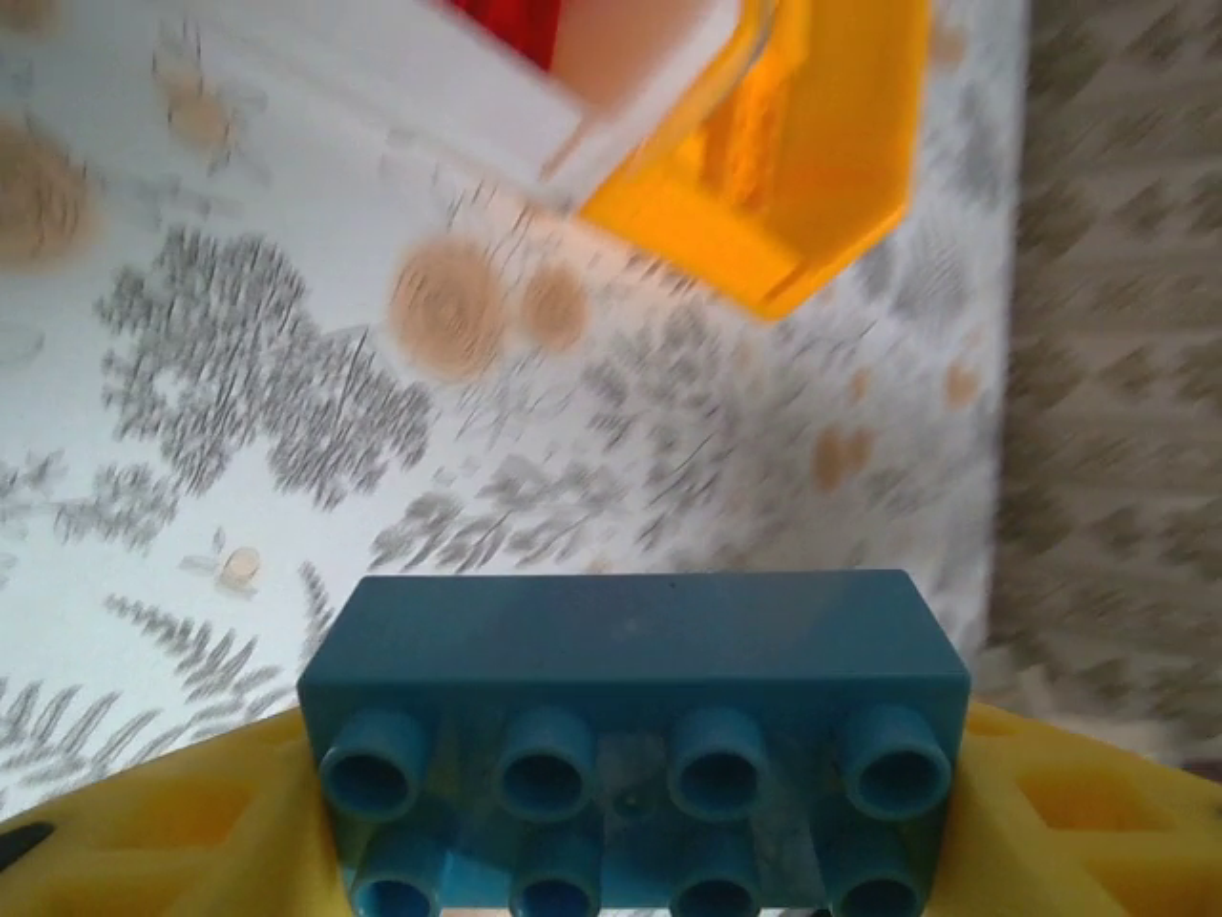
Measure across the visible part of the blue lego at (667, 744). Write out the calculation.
True size ≈ 6.4 cm
Edge pixels: (312, 744), (957, 744)
Size in the image = 957 − 312 = 645 px
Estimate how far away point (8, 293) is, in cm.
14.3
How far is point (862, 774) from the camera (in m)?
0.07
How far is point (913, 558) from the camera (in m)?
0.53
